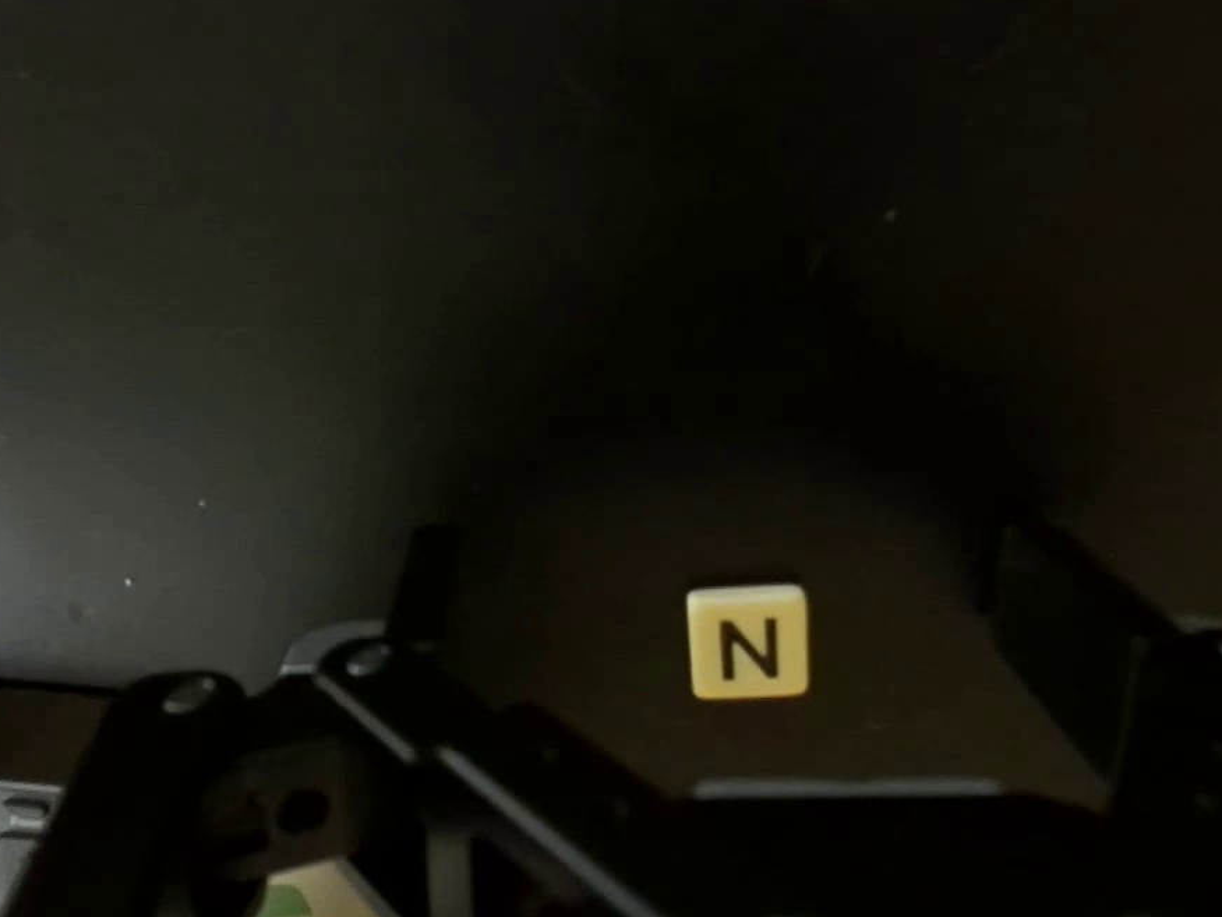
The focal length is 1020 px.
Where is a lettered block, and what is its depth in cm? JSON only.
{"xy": [744, 620], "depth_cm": 16.9}
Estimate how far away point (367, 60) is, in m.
0.144
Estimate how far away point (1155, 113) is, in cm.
13.8
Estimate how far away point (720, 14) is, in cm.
13.8
